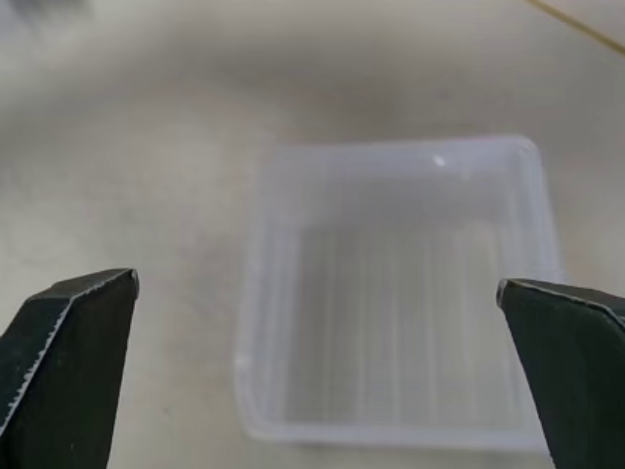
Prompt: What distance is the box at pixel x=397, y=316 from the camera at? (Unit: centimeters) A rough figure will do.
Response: Close to 24 centimeters.

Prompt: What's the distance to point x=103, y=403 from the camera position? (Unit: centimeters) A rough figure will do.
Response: The camera is 8 centimeters from point x=103, y=403.

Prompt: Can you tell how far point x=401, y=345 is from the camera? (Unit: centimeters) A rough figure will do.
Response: About 24 centimeters.

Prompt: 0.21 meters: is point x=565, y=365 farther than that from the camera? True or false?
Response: False

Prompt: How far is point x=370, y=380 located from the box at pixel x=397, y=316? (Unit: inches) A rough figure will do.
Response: My estimate is 1 inch.

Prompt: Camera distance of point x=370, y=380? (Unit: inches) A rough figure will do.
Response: Estimated at 9 inches.

